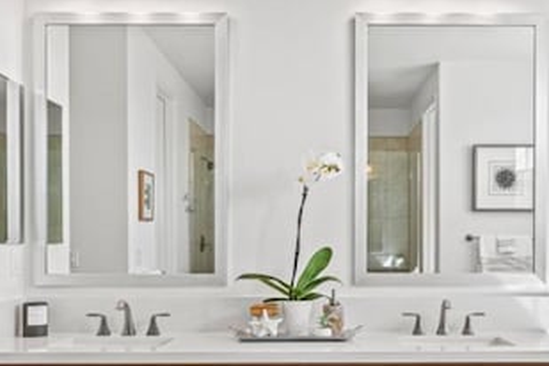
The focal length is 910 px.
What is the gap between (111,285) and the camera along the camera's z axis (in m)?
3.55

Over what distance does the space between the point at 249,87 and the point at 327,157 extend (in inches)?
17.5

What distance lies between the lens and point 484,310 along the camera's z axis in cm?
343

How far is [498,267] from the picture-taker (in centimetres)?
346

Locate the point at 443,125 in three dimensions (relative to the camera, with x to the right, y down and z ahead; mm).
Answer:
(647, -220, 3471)

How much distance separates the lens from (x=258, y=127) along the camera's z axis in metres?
3.57

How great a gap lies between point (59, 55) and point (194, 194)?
29.6 inches

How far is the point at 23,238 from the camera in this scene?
11.7ft

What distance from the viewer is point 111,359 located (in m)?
2.89

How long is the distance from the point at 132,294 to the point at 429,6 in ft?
5.28

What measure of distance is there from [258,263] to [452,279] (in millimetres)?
755

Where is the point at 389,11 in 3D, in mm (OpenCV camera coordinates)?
(452, -665, 3578)

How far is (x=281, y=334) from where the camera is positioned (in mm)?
3229

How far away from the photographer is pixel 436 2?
3.58m

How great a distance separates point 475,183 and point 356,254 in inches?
21.0

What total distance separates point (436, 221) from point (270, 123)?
2.45ft

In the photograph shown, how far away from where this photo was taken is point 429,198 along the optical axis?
346cm

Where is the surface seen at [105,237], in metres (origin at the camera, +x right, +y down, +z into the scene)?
(-0.65, 0.21, 3.56)
